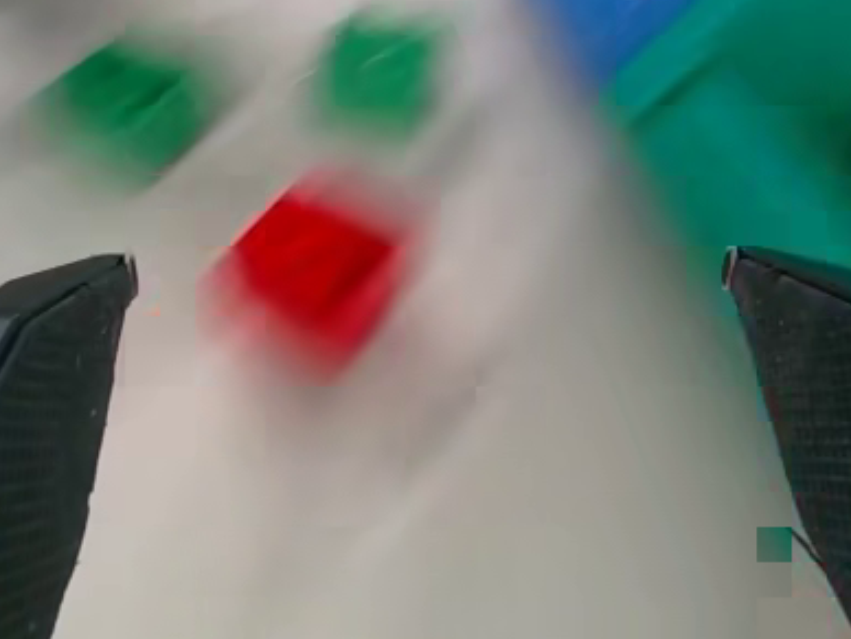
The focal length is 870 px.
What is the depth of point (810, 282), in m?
0.086
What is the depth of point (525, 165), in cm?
25.1
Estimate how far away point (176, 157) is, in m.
0.253
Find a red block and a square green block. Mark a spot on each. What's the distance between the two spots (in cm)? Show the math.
Red block: pixel (314, 271), depth ≈ 19.1 cm
Square green block: pixel (378, 80), depth ≈ 25.3 cm
Difference in the image plane ≈ 5.3 cm
Depth difference = 25.3 − 19.1 = 6.2 cm
Straight-line distance = √(difference in the image plane² + depth difference²) = √(5.3² + 6.2²) = 8.2 cm
